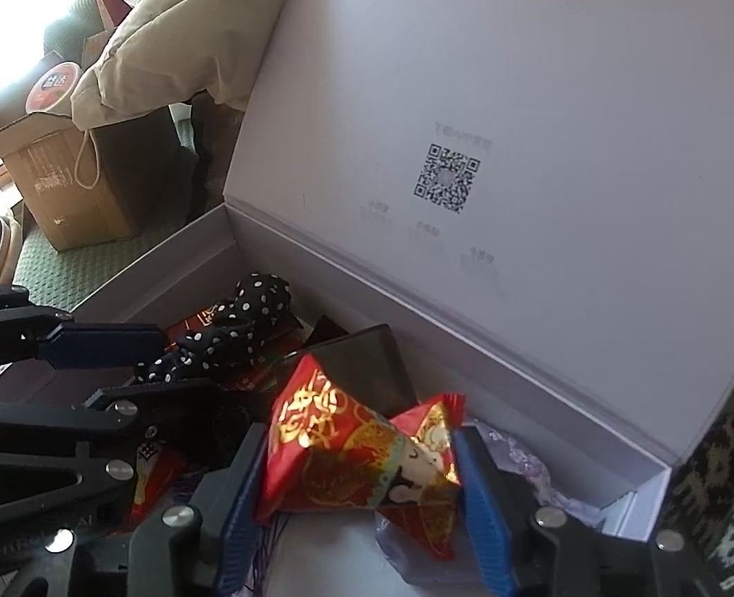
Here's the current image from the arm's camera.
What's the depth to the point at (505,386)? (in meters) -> 0.13
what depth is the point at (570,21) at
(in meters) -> 0.10
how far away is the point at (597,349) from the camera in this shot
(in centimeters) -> 11
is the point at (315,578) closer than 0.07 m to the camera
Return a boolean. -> false
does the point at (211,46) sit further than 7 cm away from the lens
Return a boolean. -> true
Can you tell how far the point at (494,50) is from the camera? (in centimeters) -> 12
